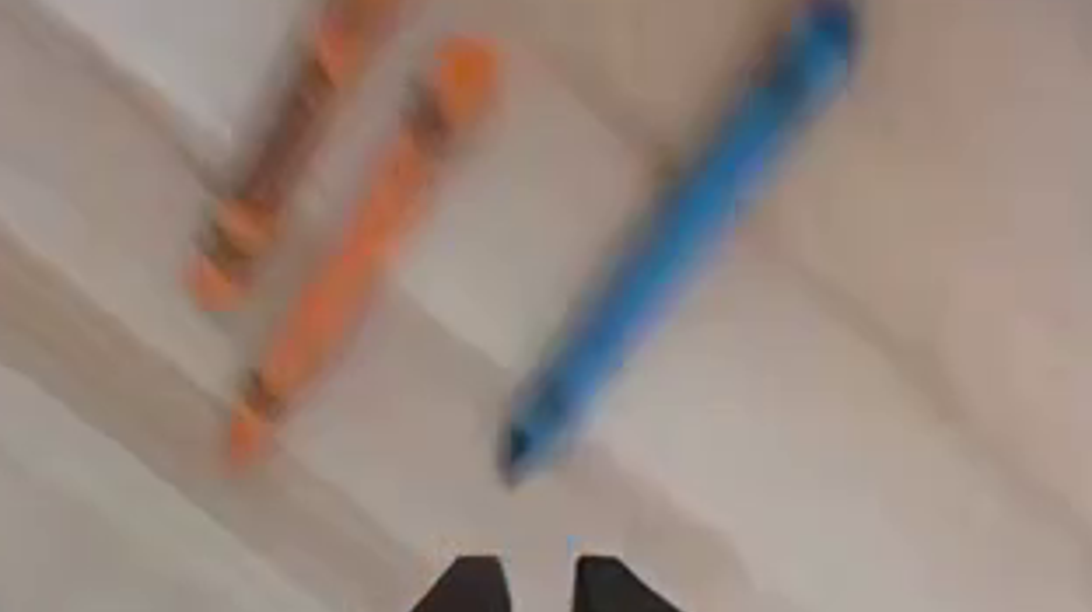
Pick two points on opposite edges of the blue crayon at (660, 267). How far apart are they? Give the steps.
Physical size ≈ 9.2 cm
Edges: (508, 477), (852, 5)
Apparent size = sqrt((852 - 508)^2 + (477 - 5)^2) = 584 px
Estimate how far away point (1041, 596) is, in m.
0.178
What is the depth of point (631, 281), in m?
0.173
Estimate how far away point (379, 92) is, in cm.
17.4
